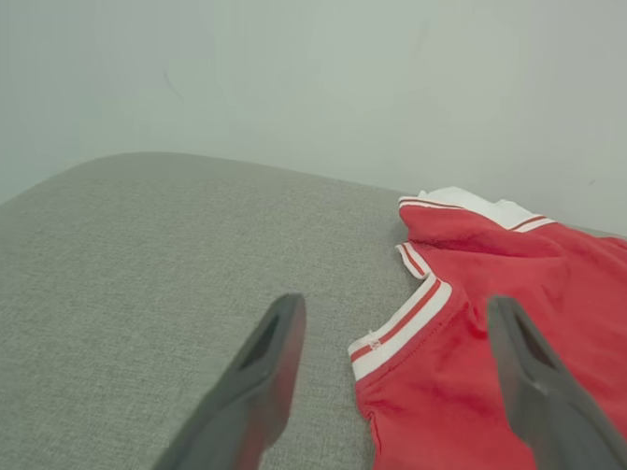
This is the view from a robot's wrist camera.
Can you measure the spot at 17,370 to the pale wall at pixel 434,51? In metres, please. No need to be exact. 0.54 m
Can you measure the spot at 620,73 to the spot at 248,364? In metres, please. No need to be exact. 0.64 m
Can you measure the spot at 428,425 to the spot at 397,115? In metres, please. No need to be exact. 0.50 m
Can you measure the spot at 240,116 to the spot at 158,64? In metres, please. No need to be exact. 0.12 m
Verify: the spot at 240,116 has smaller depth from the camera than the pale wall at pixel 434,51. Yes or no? no
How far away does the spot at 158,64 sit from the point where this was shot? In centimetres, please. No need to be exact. 66 cm
